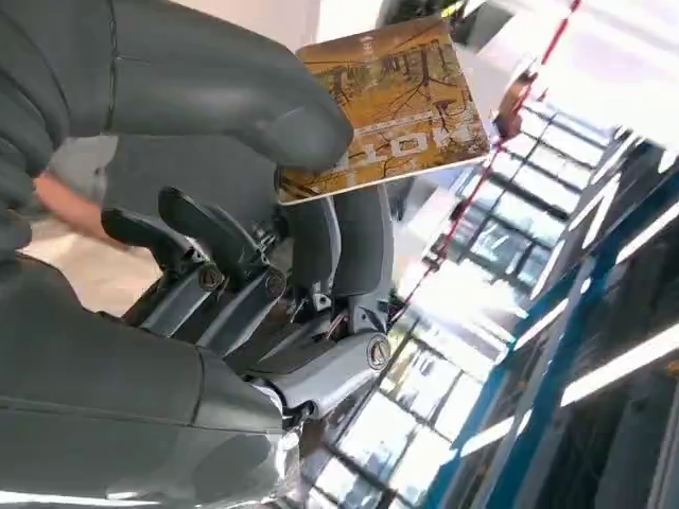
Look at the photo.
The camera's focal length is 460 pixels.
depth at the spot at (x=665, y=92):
10.0 feet
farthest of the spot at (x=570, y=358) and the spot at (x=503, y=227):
The spot at (x=503, y=227)
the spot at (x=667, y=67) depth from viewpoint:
9.7 feet
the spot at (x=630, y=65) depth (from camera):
10.0 feet
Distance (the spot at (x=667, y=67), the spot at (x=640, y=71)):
0.5 feet
